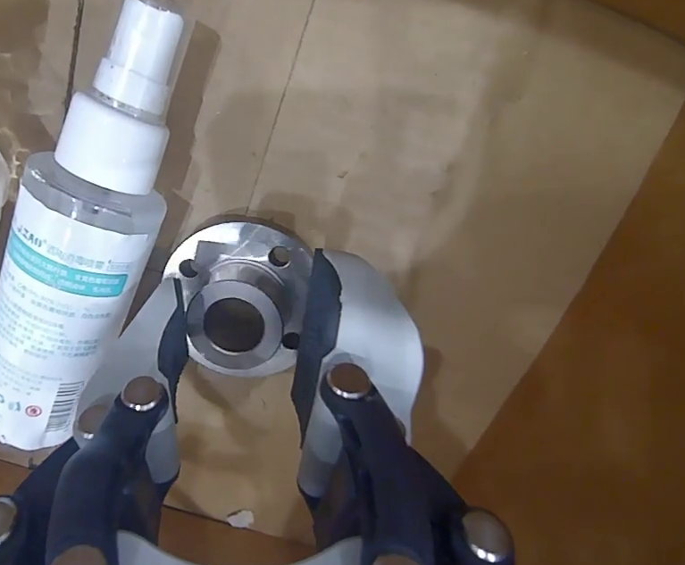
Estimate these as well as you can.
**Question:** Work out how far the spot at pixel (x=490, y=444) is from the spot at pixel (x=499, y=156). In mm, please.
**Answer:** 103 millimeters

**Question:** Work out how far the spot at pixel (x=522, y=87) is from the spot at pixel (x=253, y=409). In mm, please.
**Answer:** 135 millimeters

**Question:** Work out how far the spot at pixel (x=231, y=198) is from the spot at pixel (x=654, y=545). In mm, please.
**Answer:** 138 millimeters

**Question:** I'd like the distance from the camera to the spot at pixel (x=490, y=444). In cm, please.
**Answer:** 16.8 centimeters

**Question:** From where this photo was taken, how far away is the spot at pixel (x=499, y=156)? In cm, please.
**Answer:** 13.3 centimeters

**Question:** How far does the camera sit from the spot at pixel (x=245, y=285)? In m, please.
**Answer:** 0.114 meters

